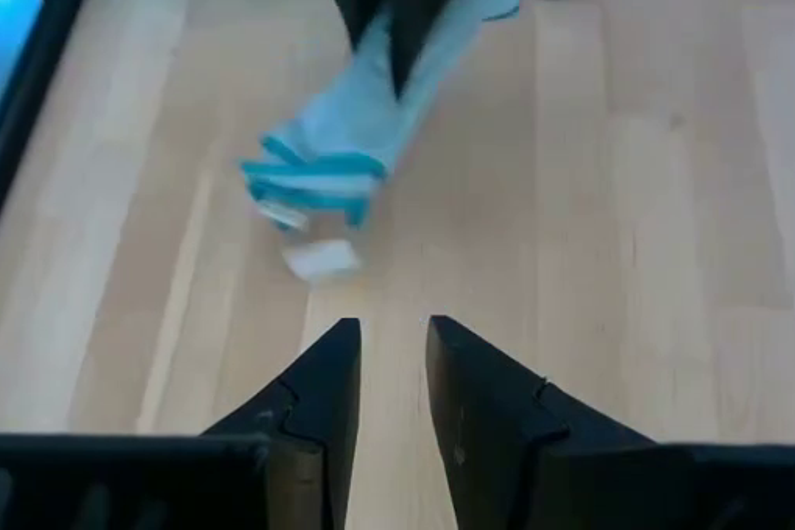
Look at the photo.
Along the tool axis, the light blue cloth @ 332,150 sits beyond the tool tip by 17.8cm.
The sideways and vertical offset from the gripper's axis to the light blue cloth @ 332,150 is 1.9cm to the left and 1.6cm up.
